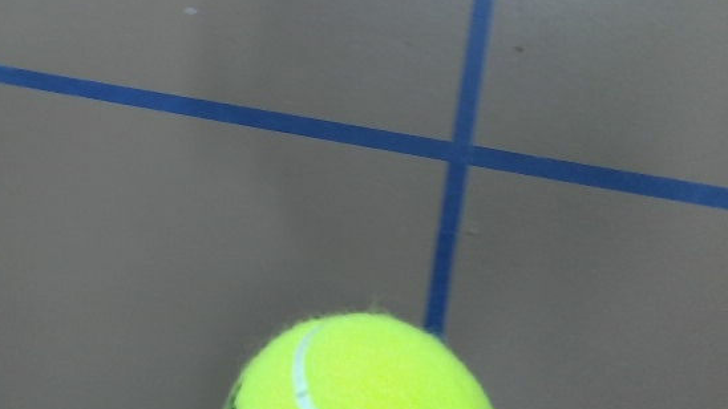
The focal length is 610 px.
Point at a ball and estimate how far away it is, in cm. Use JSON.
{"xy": [358, 380], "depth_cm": 13.1}
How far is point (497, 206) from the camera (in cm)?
30.6
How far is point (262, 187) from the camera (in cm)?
32.4
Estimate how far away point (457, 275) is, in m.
0.306
